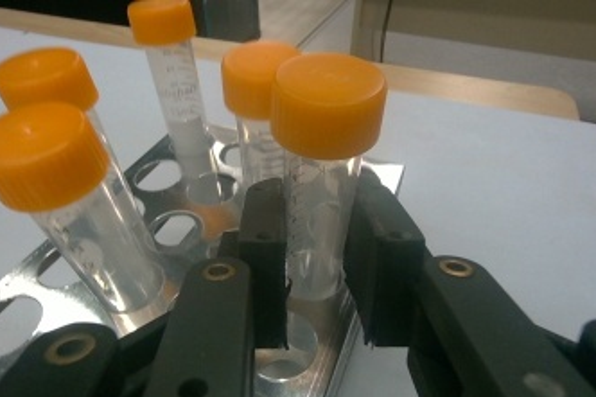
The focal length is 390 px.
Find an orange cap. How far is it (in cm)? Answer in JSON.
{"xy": [40, 160], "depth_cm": 6.7}
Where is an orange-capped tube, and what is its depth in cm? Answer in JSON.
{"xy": [331, 87], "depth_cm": 5.9}
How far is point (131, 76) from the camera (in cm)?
38.1
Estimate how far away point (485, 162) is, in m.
0.28
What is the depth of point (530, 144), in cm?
29.2
